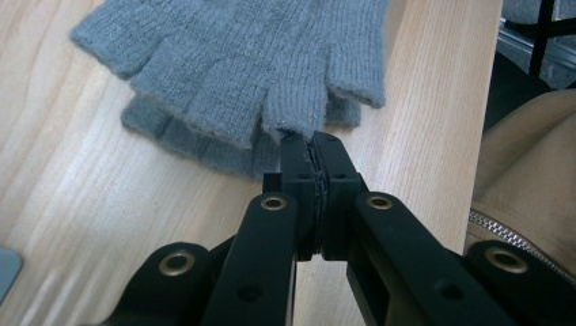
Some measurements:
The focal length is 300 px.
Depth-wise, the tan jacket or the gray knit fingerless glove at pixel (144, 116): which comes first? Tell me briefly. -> The closer one is the gray knit fingerless glove.
